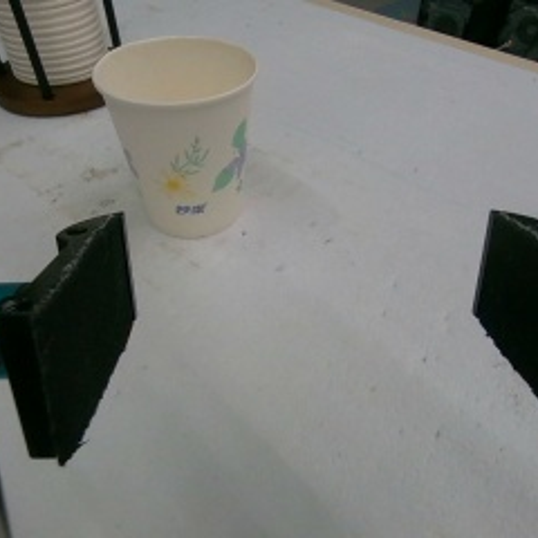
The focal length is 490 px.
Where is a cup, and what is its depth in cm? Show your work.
Pixel: (173, 84)
Edge pixels: (157, 227), (178, 36)
Size in pixels = √((178 − 157)² + (227 − 36)²) = 192 px
Physical size ≈ 9.6 cm
Depth = focal length × physical size ÷ size in pixels = 490 × 9.6 ÷ 192 = 24.5 cm
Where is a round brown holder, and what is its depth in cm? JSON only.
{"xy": [77, 97], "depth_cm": 34.6}
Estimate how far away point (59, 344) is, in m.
0.078
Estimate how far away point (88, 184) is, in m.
0.290
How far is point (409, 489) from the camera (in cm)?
16.9
